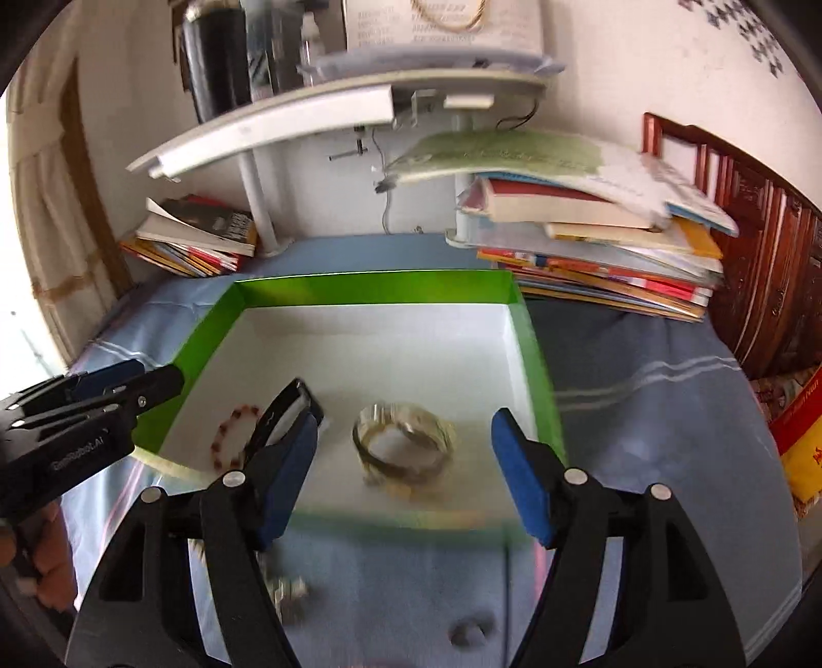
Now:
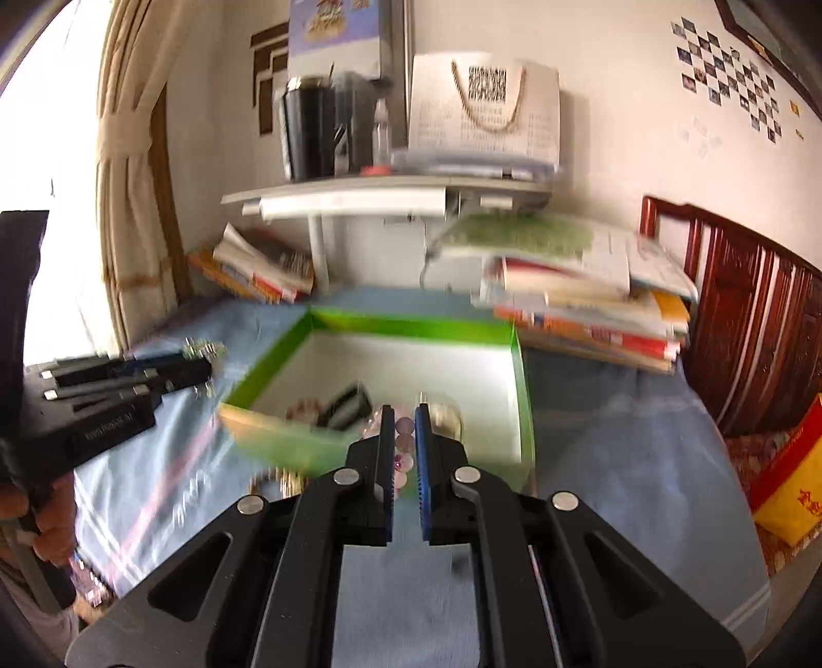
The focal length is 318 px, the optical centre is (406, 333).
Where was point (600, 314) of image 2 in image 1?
[619, 250]
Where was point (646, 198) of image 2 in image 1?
[648, 116]
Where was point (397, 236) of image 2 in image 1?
[351, 174]
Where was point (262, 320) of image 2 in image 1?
[199, 300]
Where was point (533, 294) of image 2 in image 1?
[529, 227]
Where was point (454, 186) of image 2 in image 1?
[404, 82]
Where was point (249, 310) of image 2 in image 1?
[189, 290]
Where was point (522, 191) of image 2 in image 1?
[503, 81]
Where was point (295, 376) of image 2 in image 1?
[227, 373]
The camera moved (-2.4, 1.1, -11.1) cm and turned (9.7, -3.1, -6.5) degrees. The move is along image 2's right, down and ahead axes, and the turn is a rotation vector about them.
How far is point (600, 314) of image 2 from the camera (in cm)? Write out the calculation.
Match in image 1: (619, 250)
Lens distortion: too large to triangulate
Depth by eye ≈ 36.2 cm
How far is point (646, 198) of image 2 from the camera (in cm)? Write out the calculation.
Match in image 1: (648, 116)
Lens distortion: too large to triangulate
Depth by eye ≈ 45.8 cm
